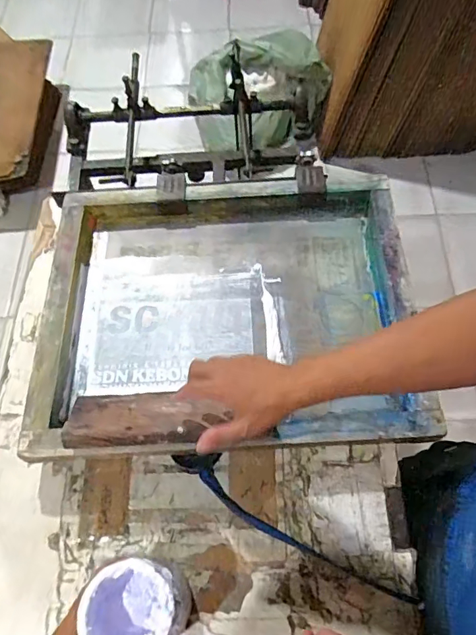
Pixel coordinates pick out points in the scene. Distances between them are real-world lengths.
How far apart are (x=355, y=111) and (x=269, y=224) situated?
1403 millimetres

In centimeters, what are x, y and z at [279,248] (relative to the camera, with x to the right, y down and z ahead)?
(7.4, -12.2, 83.3)

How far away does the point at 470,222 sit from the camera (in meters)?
1.85

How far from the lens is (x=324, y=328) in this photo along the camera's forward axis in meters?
0.73

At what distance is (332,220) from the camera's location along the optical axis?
85.4 cm

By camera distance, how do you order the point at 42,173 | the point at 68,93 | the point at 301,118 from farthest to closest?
the point at 68,93 > the point at 42,173 > the point at 301,118

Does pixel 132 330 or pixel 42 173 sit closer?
pixel 132 330

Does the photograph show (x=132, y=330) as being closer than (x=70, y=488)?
No

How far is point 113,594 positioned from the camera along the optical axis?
1.689 ft

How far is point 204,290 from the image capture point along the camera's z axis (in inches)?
30.64

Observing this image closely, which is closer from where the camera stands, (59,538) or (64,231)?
(59,538)

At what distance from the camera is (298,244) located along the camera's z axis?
2.734 ft

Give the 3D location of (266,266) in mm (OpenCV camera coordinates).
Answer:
(50, -87, 804)

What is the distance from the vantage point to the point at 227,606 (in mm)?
574

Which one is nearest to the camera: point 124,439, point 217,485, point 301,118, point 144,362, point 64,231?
point 124,439

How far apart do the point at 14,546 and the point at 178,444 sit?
26.9 centimetres

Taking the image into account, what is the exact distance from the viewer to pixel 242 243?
84.3 cm

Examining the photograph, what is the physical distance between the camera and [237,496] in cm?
63.4

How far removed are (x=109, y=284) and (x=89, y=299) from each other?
4.1cm

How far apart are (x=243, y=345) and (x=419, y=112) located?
1800 millimetres

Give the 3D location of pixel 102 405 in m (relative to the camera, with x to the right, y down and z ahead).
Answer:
(-0.186, 0.122, 0.629)

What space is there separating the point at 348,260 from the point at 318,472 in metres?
0.37

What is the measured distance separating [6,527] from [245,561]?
331 millimetres
